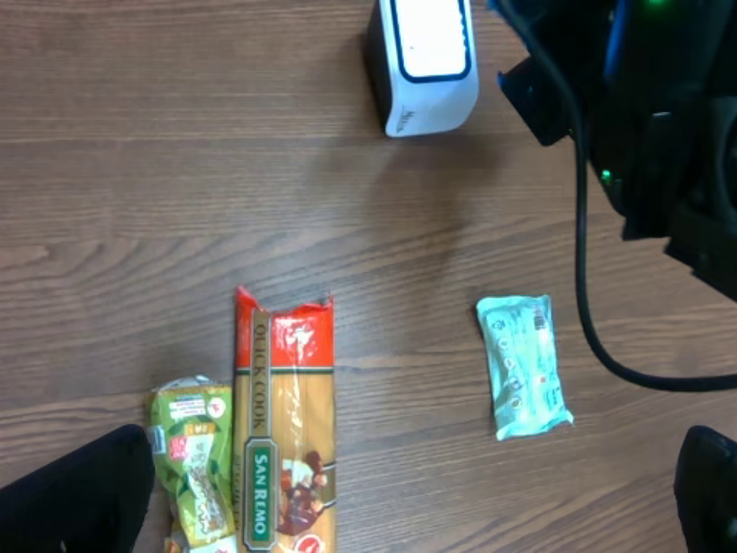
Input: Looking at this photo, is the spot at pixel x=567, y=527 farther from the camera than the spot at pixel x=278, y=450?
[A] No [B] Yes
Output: B
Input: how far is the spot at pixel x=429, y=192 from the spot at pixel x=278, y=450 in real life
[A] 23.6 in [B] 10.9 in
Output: B
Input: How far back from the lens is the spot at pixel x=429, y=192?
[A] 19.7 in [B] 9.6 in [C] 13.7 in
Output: A
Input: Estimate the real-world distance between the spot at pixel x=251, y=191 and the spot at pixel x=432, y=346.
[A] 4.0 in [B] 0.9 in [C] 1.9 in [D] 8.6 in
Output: D
